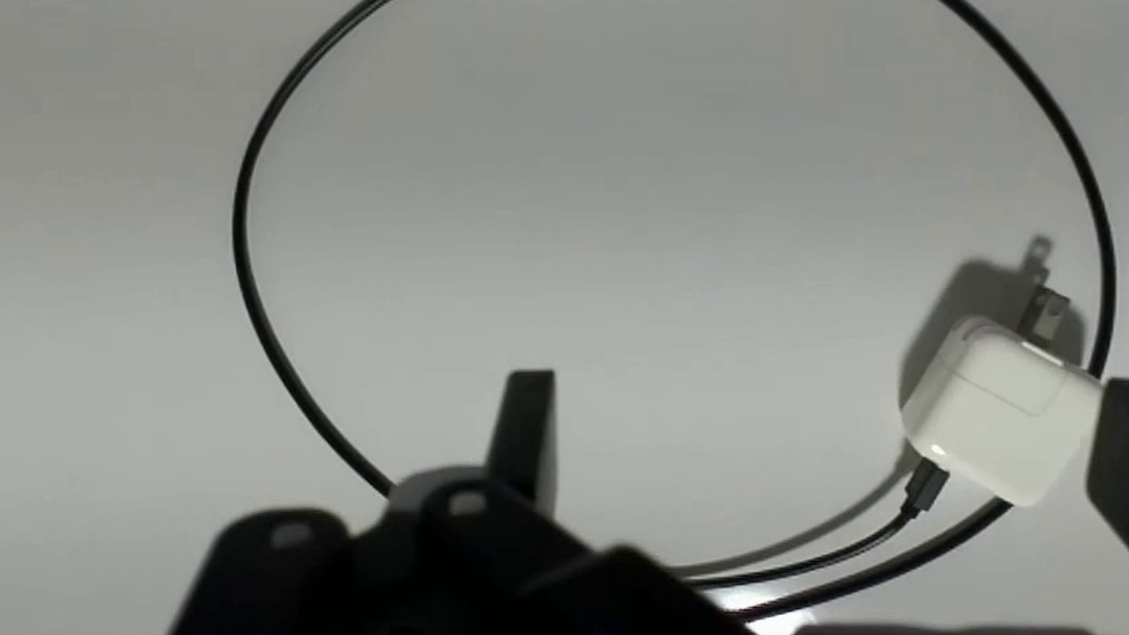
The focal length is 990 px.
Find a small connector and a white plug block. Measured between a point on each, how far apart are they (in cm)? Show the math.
Small connector: at (927, 480), depth ≈ 31.4 cm
White plug block: at (1000, 415), depth ≈ 29.7 cm
Offset across the image ≈ 2.8 cm
Depth offset = 31.4 - 29.7 = 1.7 cm
Total distance = √(offset across the image² + depth offset²) = √(2.8² + 1.7²) = 3.3 cm
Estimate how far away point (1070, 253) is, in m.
0.32
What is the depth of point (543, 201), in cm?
32.8
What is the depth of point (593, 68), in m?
0.32
